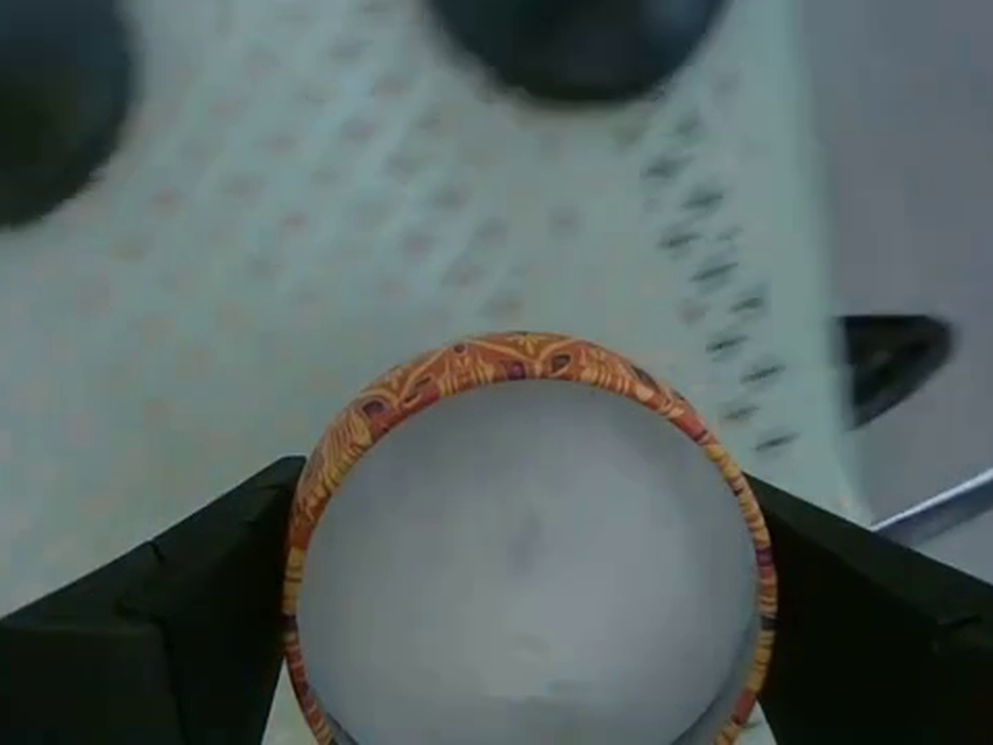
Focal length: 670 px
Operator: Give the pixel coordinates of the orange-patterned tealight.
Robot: 524,543
